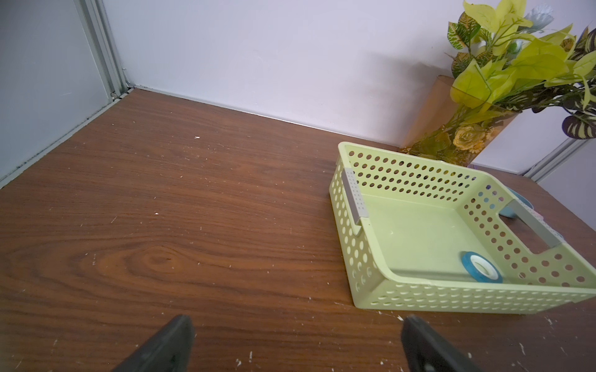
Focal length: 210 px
If you want to line up with the light green perforated plastic basket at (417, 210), is it a left or a right move? Use a full sentence.
To reach the light green perforated plastic basket, the hand has to go right.
Along the approach axis only, how far from the fingertips to the light green perforated plastic basket, in centimeters? No need to be exact. Use a full sentence.
Depth-wise, along the approach, the light green perforated plastic basket lies in front of the fingers by 27 centimeters.
